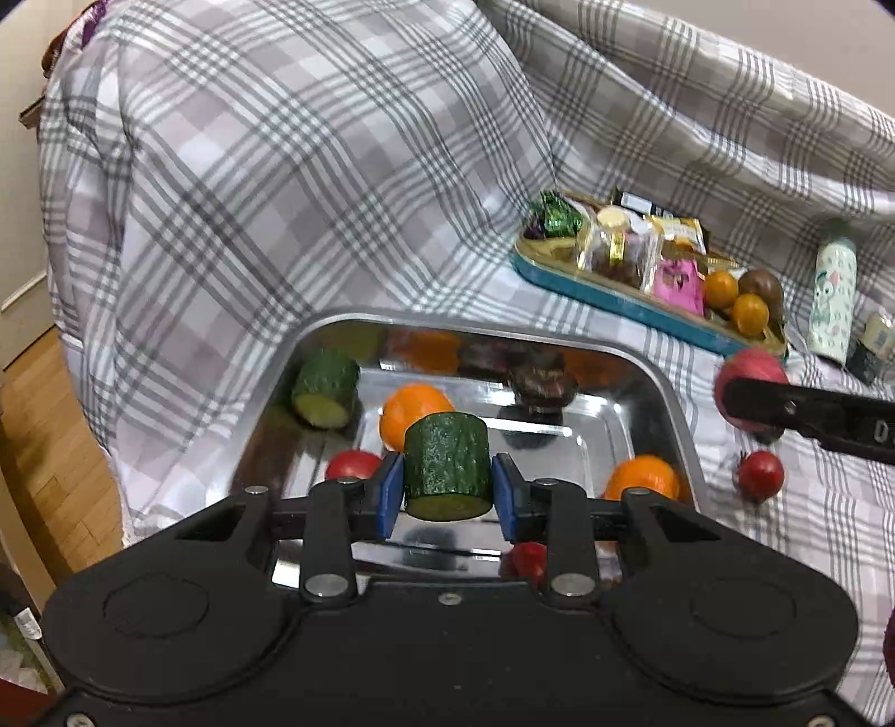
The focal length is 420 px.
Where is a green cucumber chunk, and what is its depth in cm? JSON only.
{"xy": [446, 465], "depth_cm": 14.1}
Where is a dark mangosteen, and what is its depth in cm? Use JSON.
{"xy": [540, 385], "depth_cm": 24.4}
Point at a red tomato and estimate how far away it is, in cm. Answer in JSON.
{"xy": [760, 475], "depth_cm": 21.5}
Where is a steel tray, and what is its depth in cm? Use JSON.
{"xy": [668, 391], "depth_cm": 24.7}
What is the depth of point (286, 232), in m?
0.262
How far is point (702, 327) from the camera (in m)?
0.328
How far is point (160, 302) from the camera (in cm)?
20.0
